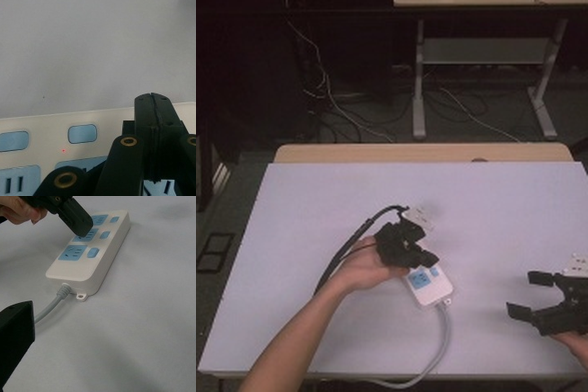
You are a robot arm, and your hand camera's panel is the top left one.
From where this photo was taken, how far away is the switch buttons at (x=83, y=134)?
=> The switch buttons at (x=83, y=134) sits 5.1 in from the camera.
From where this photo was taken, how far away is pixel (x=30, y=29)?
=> Pixel (x=30, y=29) sits 7.9 in from the camera.
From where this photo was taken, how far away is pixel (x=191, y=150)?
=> Pixel (x=191, y=150) sits 2.3 in from the camera.
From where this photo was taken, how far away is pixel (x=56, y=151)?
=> Pixel (x=56, y=151) sits 5.0 in from the camera.
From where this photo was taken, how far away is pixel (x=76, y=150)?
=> Pixel (x=76, y=150) sits 5.0 in from the camera.
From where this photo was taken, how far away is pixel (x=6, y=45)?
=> Pixel (x=6, y=45) sits 7.7 in from the camera.
